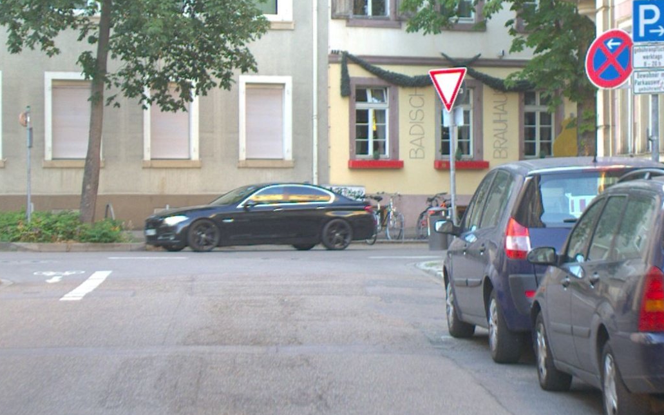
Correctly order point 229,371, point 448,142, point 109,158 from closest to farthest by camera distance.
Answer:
point 229,371 → point 109,158 → point 448,142

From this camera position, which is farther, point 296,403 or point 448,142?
point 448,142

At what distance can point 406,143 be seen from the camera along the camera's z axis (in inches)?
2239

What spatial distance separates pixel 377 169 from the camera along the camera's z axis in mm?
56440

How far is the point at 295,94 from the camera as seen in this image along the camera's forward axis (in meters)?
55.6

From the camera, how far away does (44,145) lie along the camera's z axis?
173ft

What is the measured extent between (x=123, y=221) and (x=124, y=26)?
424 centimetres

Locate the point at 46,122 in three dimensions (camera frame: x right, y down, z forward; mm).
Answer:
(-6044, -1796, 46466)

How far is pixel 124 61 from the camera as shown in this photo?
47608 millimetres

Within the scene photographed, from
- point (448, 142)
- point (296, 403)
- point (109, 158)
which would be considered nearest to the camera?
point (296, 403)

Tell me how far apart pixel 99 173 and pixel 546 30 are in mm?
12953

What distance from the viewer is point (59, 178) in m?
52.9

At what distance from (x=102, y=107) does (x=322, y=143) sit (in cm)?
586

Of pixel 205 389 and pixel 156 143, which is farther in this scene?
pixel 156 143

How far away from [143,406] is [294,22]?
4130cm

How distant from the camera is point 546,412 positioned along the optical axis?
1432cm

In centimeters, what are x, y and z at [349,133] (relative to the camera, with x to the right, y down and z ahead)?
(44, -185, 5608)

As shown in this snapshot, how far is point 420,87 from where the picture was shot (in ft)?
187

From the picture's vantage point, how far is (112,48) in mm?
53420

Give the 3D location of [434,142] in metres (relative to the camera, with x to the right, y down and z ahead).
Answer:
(2.64, -1.68, 57.09)

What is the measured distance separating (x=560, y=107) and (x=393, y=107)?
4.90m

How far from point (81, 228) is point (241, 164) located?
9.03 metres
